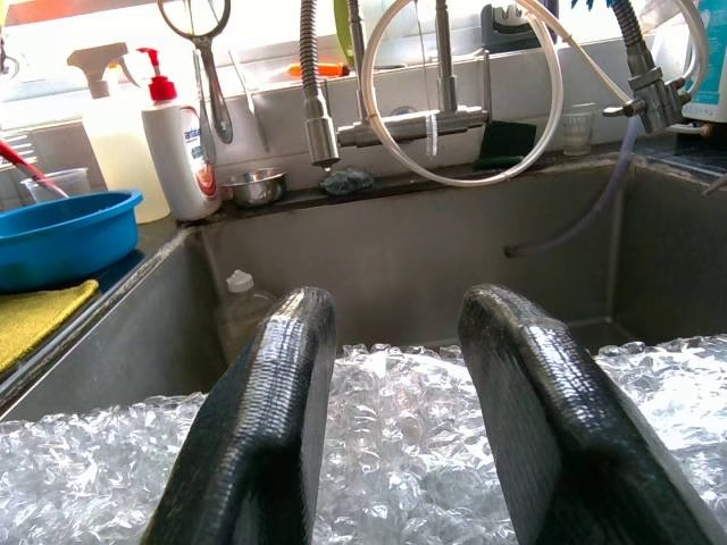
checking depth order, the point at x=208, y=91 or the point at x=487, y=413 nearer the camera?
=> The point at x=487, y=413
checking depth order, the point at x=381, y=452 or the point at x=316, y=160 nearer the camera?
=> The point at x=381, y=452
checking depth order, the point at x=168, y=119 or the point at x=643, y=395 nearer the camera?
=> The point at x=643, y=395
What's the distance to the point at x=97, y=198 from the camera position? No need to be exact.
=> ~496 mm
